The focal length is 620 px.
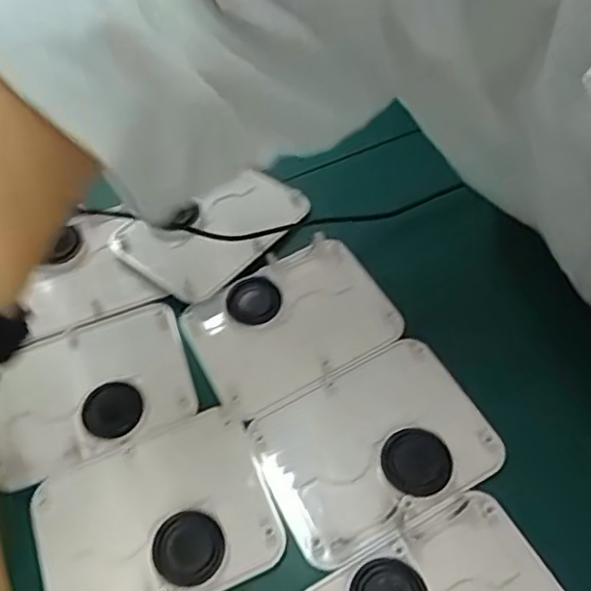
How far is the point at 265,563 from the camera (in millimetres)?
327

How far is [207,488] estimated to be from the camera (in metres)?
0.350

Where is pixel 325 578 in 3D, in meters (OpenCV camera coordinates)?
(0.015, 0.146, 0.321)

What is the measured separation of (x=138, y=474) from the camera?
1.177 ft

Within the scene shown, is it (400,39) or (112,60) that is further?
(400,39)

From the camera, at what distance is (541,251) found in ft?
1.345

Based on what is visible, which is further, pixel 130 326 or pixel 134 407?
pixel 130 326

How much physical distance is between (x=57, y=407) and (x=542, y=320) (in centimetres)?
31.4

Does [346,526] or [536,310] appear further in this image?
[536,310]

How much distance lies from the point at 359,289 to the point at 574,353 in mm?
141

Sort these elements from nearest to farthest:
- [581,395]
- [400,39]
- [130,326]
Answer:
[400,39] < [581,395] < [130,326]

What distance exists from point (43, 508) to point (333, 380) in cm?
18.1

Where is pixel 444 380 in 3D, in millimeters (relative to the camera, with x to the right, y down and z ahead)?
(89, 51, 373)

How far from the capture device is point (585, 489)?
1.155 ft

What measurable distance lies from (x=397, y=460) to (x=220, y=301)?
0.155 m

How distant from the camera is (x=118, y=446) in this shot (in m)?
0.367

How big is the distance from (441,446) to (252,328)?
14.0 cm

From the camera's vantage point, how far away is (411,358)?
1.265 feet

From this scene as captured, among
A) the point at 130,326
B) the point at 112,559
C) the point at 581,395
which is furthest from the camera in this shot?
the point at 130,326

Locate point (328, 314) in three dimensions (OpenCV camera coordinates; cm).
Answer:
(2.2, 1.2, 41.3)

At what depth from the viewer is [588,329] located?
39.3cm

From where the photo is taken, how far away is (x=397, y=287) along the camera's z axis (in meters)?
0.423
